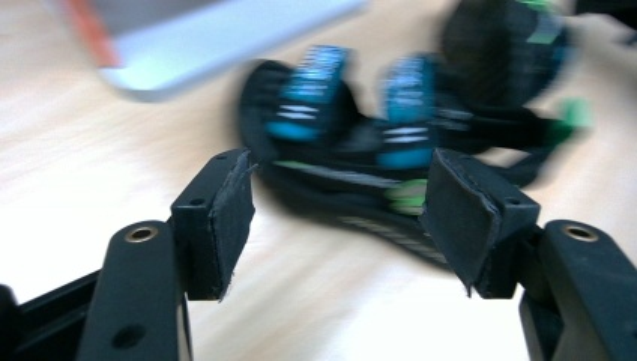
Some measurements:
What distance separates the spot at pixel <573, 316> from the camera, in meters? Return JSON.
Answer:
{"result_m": 0.056}
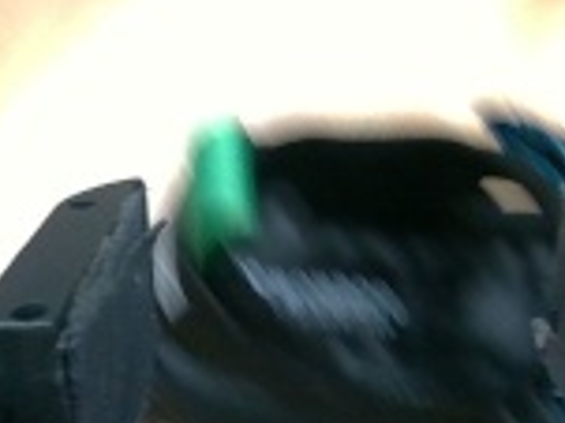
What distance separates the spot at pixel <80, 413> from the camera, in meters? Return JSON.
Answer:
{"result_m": 0.077}
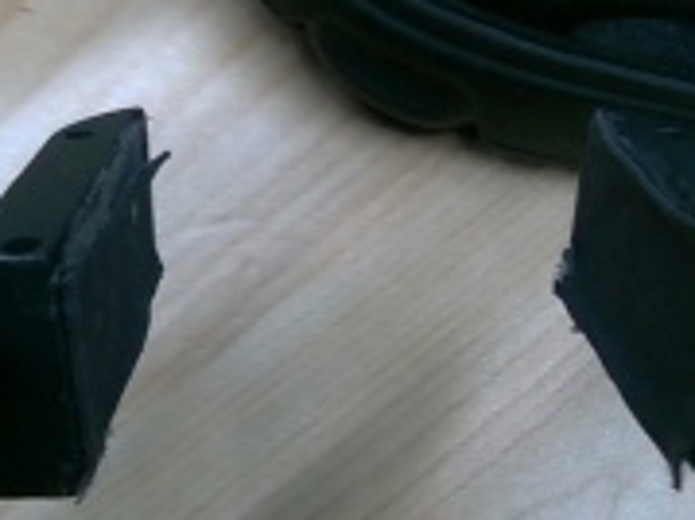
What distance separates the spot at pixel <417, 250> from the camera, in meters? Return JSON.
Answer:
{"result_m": 0.131}
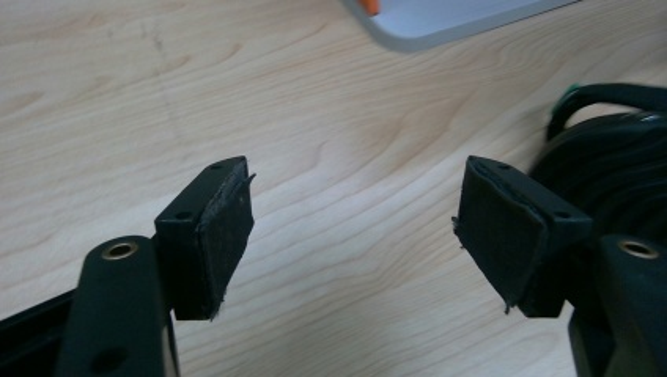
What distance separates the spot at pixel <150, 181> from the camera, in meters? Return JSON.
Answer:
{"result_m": 0.167}
